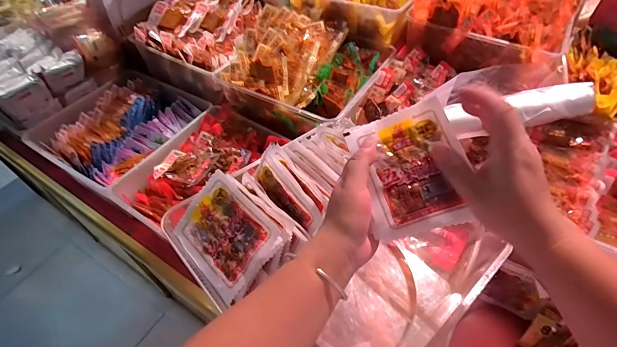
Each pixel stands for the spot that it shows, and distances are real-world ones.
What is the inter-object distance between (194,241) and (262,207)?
0.279 ft

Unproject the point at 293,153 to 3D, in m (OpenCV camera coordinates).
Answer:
(-0.020, -0.026, 0.452)

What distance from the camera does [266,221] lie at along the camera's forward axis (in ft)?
1.139

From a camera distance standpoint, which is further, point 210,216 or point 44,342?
point 44,342

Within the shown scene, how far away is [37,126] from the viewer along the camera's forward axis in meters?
0.729

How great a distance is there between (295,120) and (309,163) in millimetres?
260

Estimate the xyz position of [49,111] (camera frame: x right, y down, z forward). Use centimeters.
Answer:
(-56.7, -13.6, 74.1)

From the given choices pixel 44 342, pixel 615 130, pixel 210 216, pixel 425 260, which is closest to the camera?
pixel 210 216

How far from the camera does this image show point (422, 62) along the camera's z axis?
0.705 meters

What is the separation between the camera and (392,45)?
770 mm

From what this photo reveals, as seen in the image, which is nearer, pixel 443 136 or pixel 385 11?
pixel 443 136

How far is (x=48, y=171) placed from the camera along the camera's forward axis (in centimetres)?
79.7

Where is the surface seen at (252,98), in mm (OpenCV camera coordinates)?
(-115, -155, 699)

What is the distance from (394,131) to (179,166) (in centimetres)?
45.9

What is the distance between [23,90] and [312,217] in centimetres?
68.3

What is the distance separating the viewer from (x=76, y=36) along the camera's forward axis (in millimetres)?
736

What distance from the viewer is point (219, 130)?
0.707m

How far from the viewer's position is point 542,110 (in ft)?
1.919

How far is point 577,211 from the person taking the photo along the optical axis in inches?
21.34

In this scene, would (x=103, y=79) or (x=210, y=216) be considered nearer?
(x=210, y=216)

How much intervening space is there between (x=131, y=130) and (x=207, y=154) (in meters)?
0.235

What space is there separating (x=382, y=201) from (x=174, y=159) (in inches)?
19.90

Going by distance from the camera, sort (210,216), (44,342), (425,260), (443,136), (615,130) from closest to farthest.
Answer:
1. (443,136)
2. (210,216)
3. (425,260)
4. (615,130)
5. (44,342)
